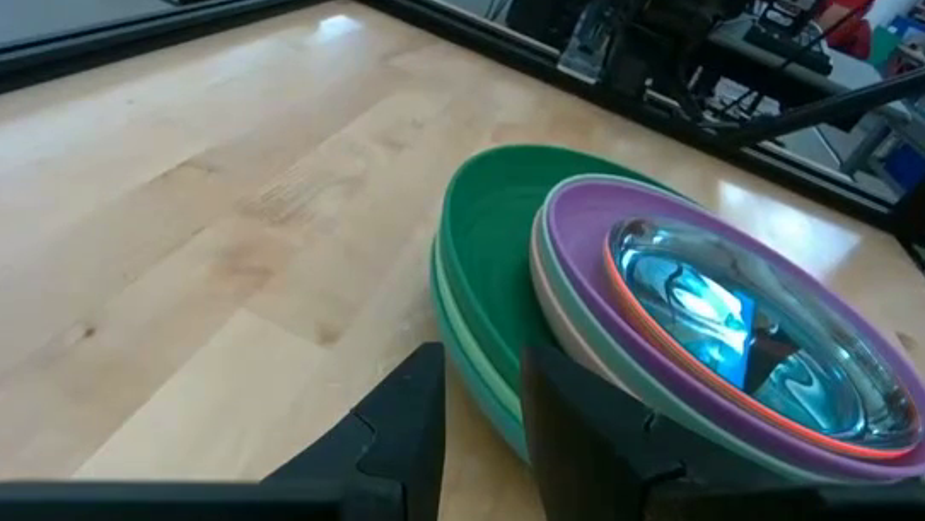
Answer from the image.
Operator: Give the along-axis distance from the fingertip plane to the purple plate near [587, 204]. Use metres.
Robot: Around 0.213 metres forward.
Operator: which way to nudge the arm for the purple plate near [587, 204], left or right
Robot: Easy: right.
